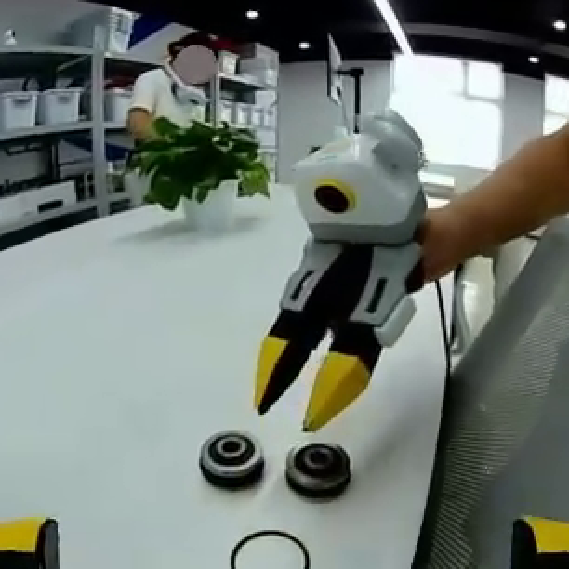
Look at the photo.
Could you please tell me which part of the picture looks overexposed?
The window area at the upper right looks overexposed.

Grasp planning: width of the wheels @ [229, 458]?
approx. 4.2 centimetres

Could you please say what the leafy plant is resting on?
The leafy plant is in a pot resting on the white table.

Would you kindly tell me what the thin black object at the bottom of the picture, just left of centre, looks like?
It looks like a thin black ring.

